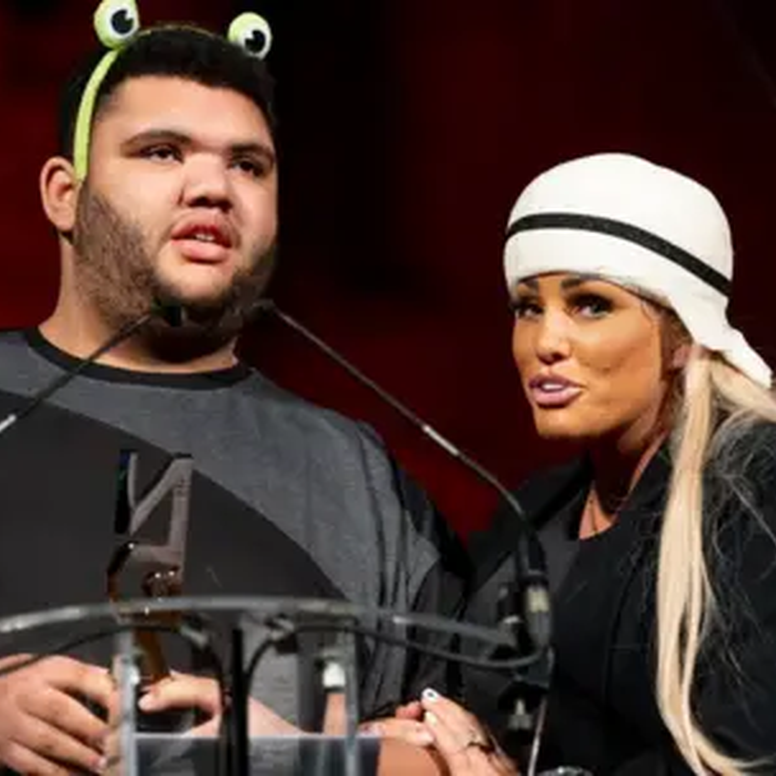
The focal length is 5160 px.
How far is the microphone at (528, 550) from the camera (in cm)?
494.1
